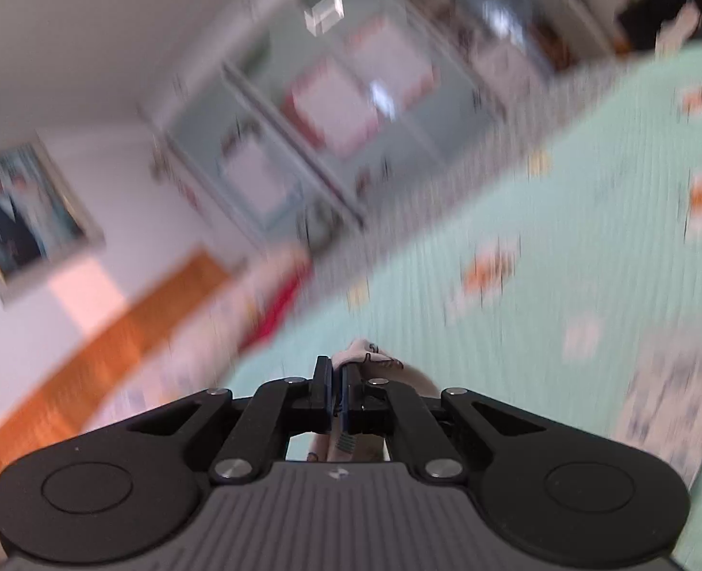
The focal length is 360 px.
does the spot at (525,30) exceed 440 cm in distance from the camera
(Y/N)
N.

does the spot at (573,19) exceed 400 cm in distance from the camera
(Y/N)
N.

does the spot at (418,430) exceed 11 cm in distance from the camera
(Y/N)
N.

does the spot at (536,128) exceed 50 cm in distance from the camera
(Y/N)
Y.

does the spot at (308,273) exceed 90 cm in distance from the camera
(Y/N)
Y.

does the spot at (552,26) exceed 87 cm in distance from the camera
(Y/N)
Y.

